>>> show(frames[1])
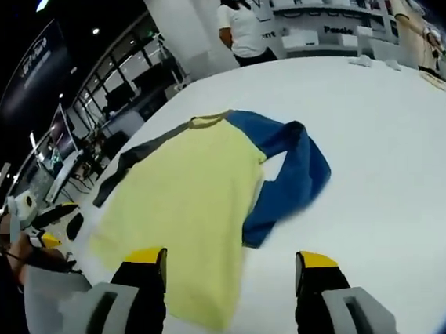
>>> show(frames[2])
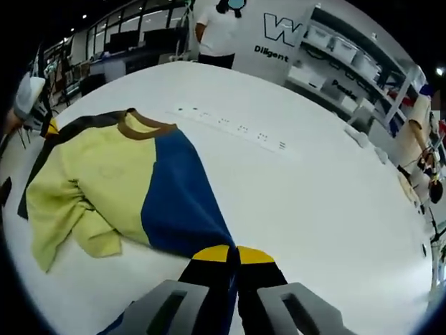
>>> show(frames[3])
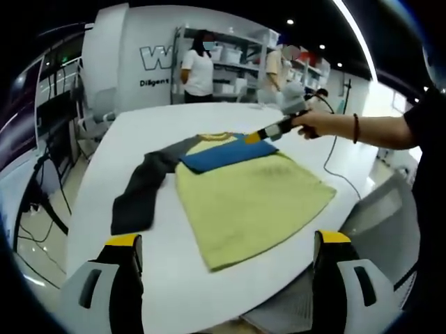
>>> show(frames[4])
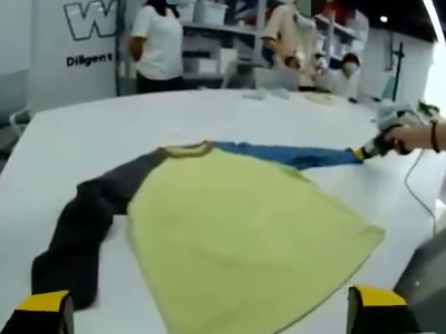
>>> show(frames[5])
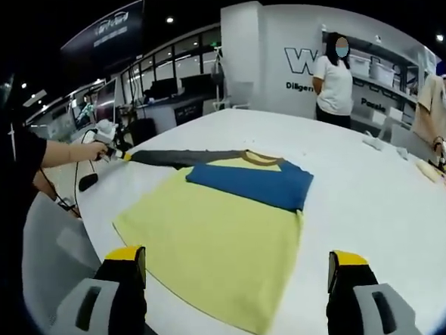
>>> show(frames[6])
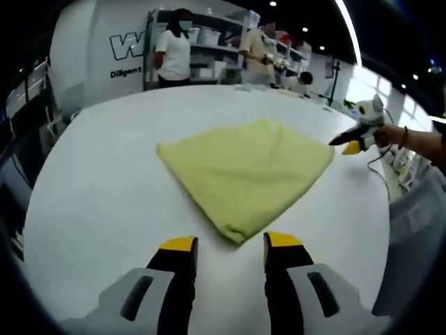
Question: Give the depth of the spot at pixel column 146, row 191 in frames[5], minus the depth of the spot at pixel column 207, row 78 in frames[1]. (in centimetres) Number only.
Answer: -60.8

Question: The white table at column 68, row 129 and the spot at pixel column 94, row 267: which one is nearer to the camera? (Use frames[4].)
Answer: spot at pixel column 94, row 267

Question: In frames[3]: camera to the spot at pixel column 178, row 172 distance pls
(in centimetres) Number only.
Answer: 34.2

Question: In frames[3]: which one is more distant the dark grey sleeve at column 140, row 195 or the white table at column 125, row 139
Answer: white table

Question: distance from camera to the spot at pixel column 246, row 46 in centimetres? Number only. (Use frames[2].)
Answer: 176.5

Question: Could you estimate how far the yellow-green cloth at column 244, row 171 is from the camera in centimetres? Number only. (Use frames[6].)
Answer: 21.9

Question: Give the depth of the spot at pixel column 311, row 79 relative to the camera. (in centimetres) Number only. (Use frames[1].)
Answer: 44.8

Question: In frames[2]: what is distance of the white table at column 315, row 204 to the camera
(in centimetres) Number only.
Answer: 19.8

